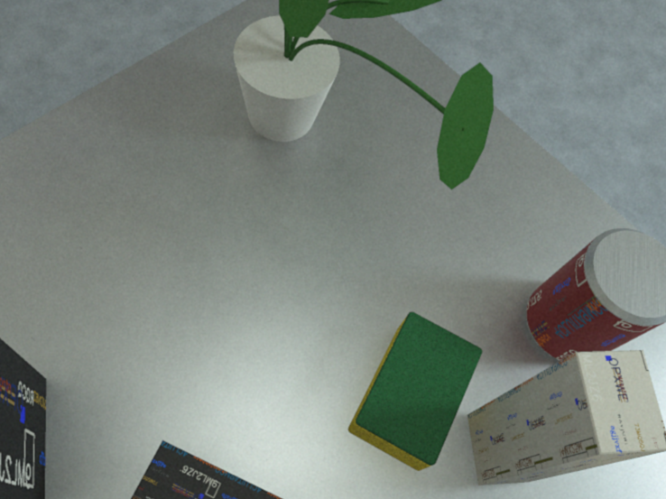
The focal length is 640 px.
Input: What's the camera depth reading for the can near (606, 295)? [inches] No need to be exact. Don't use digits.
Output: seventeen inches
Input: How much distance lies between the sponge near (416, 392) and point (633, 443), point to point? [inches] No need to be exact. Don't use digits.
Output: seven inches
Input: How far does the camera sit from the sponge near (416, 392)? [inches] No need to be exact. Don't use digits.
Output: eighteen inches
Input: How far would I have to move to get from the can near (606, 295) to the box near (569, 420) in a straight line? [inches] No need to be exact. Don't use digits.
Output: five inches
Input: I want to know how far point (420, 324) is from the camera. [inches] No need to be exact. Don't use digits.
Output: nineteen inches
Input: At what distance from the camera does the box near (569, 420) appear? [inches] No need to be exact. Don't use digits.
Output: fourteen inches
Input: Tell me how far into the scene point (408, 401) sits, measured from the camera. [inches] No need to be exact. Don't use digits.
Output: eighteen inches
